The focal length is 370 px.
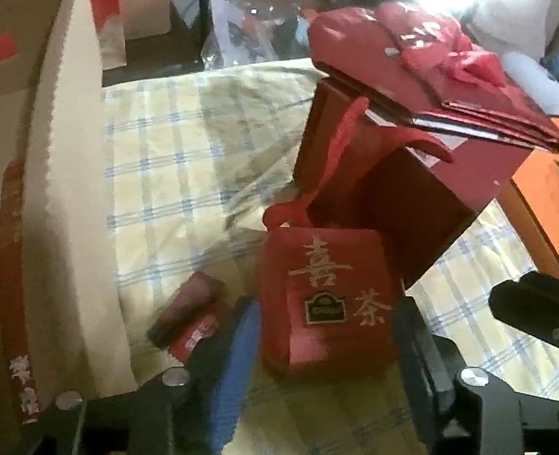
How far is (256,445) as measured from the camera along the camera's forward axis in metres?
0.189

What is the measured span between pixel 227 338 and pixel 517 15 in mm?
1122

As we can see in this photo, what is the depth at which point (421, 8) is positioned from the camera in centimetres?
24.8

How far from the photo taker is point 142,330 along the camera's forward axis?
0.217 m

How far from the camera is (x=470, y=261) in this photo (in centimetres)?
27.2

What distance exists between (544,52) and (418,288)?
1218 millimetres

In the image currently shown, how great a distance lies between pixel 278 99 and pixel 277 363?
0.810 ft

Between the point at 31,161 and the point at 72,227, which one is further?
the point at 72,227

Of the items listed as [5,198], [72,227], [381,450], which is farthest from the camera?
[5,198]

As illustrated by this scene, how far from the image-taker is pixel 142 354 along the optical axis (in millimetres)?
210

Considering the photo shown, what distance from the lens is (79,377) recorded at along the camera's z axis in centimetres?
11.0

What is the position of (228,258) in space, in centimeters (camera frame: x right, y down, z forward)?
(-3.5, 2.1, 25.0)

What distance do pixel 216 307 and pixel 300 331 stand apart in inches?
3.07

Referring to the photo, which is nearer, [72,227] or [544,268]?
[72,227]

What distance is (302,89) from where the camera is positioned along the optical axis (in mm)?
349

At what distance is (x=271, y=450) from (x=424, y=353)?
0.149 meters

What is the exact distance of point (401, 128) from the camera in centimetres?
18.4

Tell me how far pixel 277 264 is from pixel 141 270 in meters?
0.106

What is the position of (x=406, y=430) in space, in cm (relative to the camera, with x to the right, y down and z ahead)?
(7.6, 12.9, 20.0)

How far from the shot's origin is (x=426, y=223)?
19.8cm

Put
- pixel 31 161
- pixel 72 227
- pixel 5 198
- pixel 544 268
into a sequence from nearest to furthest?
pixel 31 161, pixel 72 227, pixel 5 198, pixel 544 268

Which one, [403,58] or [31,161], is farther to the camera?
[403,58]

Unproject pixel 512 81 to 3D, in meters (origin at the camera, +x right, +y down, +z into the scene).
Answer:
(0.184, -0.117, 0.239)
